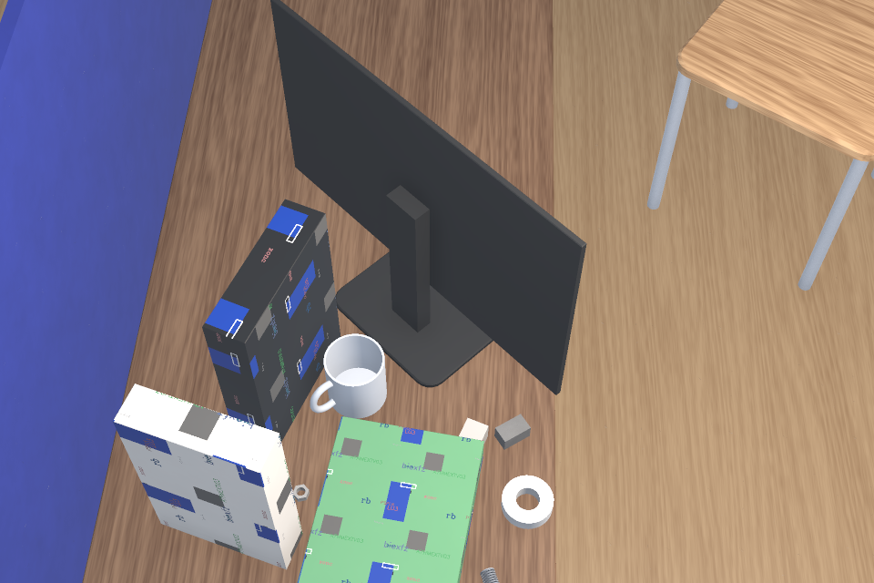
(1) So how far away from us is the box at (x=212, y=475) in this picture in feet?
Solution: Approximately 4.5 feet.
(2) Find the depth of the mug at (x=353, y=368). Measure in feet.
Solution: Close to 5.6 feet.
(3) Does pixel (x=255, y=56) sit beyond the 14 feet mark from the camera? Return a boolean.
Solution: False
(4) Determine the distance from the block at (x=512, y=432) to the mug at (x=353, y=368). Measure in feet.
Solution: Close to 0.8 feet.
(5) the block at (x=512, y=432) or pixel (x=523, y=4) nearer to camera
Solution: Closer: the block at (x=512, y=432)
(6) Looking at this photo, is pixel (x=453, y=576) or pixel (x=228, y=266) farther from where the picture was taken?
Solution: Probably pixel (x=228, y=266).
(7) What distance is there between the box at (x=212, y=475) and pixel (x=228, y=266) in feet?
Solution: It's about 1.7 feet.
